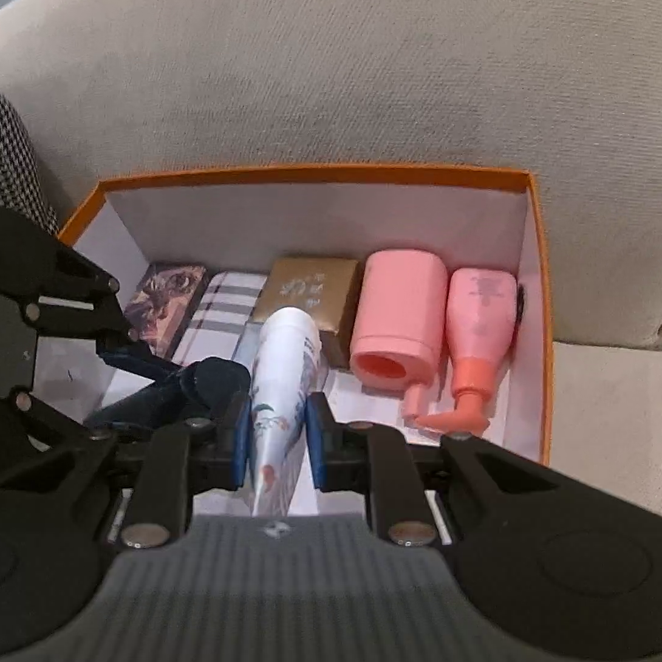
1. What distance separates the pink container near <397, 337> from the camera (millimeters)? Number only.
227
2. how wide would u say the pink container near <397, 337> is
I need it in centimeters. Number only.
5.0
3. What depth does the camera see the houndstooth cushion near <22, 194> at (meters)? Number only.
0.319
